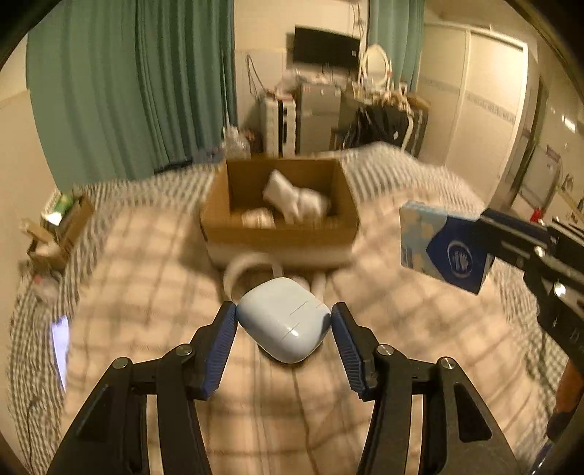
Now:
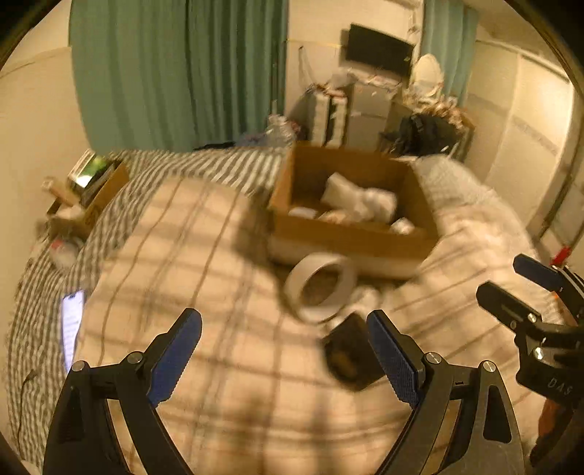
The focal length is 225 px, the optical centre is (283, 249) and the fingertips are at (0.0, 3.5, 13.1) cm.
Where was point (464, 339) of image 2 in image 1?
[395, 315]
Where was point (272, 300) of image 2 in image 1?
[214, 299]
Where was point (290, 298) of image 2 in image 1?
[227, 295]
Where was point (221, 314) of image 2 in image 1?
[172, 316]
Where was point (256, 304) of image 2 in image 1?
[200, 304]
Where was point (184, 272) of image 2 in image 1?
[142, 286]
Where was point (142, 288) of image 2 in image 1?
[112, 305]
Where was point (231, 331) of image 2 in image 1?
[181, 329]
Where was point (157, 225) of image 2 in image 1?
[117, 250]
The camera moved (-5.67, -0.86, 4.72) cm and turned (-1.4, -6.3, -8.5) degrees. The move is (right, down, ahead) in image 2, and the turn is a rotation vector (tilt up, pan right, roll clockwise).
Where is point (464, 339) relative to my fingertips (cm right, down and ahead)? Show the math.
Match in image 1: (395, 315)
Lens distortion: too large to triangulate
Estimated depth ~ 17.8 cm
Right of the camera ~ 20.6 cm
Down from the camera ~ 10.2 cm
From the fingertips = (right, down, depth) - fingertips = (20.6, 10.2, 17.8) - (0.0, 3.5, 13.1) = (20.6, 6.7, 4.7) cm
Between the fingers? no
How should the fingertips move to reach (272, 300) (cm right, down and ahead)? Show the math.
Match in image 1: (214, 299)
Lens distortion: too large to triangulate
Estimated depth ~ 24.9 cm
Right of the camera = (x - centre x) * depth / focal length = (272 - 283) * 24.9 / 225 = -1.2 cm
Down from the camera = (y - centre y) * depth / focal length = (300 - 249) * 24.9 / 225 = 5.6 cm
From the fingertips = (right, down, depth) - fingertips = (-1.2, 5.6, 24.9) - (0.0, 3.5, 13.1) = (-1.2, 2.1, 11.8) cm
Between the fingers? no
